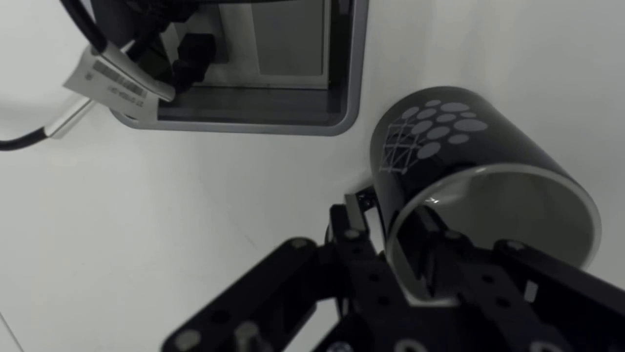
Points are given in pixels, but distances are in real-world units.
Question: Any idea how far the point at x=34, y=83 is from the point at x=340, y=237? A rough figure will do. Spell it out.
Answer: twenty-three centimetres

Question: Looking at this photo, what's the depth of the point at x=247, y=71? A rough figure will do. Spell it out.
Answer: twenty-two centimetres

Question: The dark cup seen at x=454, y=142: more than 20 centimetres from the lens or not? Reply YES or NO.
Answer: NO

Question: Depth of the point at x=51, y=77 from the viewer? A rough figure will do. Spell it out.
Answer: twenty-three centimetres

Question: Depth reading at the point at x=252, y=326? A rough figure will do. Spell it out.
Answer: nine centimetres

